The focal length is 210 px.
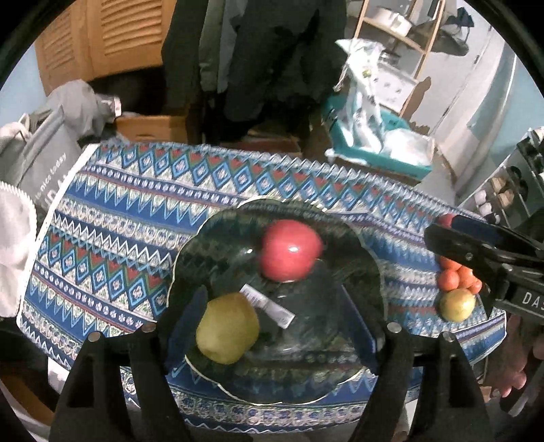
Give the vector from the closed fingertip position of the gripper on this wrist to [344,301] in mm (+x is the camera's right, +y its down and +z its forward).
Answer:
(38, 1, -34)

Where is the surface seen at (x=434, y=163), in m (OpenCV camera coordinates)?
(1.331, -0.536, 1.249)

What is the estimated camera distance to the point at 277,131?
2.512 ft

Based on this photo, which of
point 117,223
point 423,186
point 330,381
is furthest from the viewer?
point 423,186

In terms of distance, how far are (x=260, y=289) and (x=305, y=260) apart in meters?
0.070

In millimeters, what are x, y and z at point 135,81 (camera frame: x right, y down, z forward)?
(-514, -565, 513)

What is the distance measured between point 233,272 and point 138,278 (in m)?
0.134

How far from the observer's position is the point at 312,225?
0.268m

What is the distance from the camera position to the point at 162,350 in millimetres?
60

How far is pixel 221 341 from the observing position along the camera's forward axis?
6.58 inches

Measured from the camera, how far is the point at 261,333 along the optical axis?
0.227 metres

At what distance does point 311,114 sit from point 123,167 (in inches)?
21.17

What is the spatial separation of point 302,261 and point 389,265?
0.159 m

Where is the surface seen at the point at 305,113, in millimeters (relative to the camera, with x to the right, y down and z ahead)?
(108, -356, 560)

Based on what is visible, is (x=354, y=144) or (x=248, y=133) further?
(x=248, y=133)

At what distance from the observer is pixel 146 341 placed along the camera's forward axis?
60mm

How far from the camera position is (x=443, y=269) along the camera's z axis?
1.025ft

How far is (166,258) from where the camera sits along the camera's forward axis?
0.260 meters

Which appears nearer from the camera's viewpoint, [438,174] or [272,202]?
[272,202]

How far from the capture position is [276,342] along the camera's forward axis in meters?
0.223

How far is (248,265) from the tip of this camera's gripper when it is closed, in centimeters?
14.2

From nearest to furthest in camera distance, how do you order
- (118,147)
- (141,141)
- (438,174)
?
(118,147), (141,141), (438,174)

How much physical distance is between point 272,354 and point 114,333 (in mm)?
205

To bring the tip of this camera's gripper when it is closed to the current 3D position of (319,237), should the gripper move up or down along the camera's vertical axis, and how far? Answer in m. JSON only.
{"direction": "up", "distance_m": 0.025}

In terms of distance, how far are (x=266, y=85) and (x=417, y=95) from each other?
155.8 centimetres

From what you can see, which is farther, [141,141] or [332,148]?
[141,141]

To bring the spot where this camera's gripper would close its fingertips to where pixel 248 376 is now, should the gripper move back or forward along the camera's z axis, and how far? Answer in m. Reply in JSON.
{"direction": "forward", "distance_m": 0.060}
